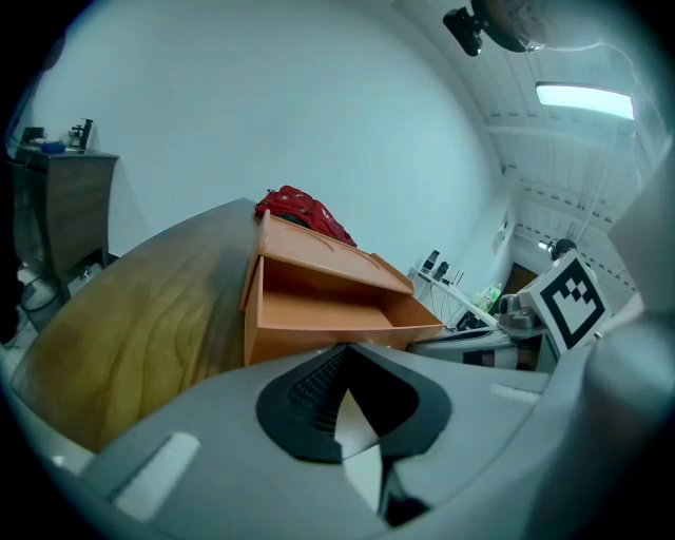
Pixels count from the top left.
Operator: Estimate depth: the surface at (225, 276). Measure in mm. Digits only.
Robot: 179
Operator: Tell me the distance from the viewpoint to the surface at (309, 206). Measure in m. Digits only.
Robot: 0.648
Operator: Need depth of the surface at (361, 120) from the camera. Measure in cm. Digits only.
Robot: 73.9
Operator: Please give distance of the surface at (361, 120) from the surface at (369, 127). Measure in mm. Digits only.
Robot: 66
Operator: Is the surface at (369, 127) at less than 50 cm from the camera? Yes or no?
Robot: no
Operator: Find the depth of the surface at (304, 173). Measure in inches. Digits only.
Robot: 31.1
